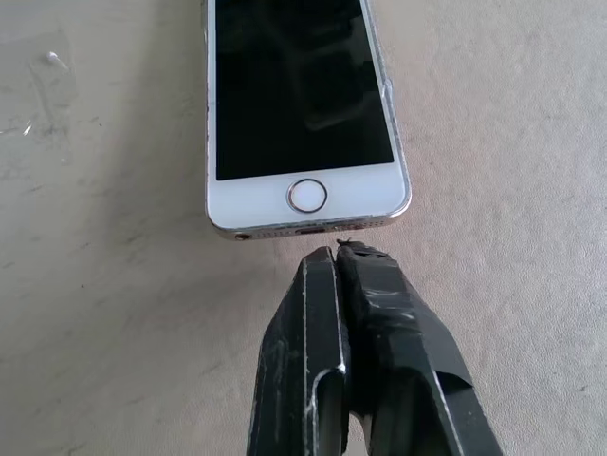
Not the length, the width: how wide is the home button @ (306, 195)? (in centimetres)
1.1
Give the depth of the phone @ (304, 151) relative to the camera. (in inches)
4.3
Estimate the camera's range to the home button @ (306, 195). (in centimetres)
10.6
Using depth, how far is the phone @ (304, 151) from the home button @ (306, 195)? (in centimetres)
1.4
